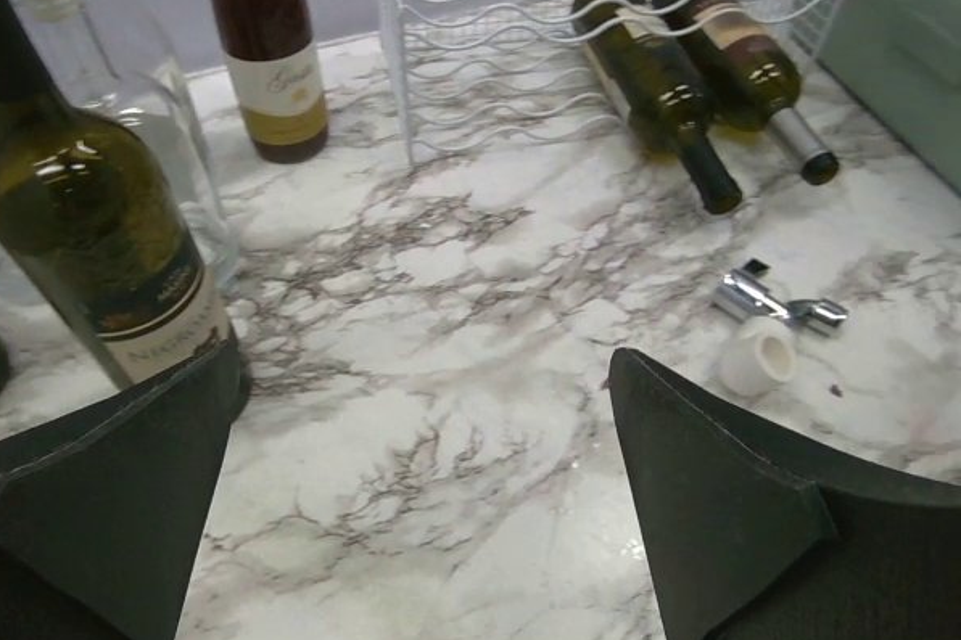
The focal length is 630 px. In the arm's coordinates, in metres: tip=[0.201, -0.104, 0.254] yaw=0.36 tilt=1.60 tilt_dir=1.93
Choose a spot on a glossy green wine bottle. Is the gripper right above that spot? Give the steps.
Glossy green wine bottle: at (71, 190)
Where the gripper would land: (436, 625)
Gap right in the picture ≈ -0.146 m
Gap up in the picture ≈ 0.111 m
Picture right, in the arm's axes = (cos(yaw), sin(yaw)) = (cos(0.36), sin(0.36)) = (0.936, 0.352)
Picture up, in the arm's axes = (-sin(yaw), cos(yaw)) = (-0.352, 0.936)
Move = gap right × picture right + gap up × picture up = -0.146 × (0.936, 0.352) + 0.111 × (-0.352, 0.936) = (-0.176, 0.053) m
Goal = tip + move = (0.201, -0.104) + (-0.176, 0.053) = (0.025, -0.051) m
Distance to move = √((-0.176)² + 0.053²) = 0.184 m
Lined up (within 0.02 m)? 0.184 ≥ 0.02, so no
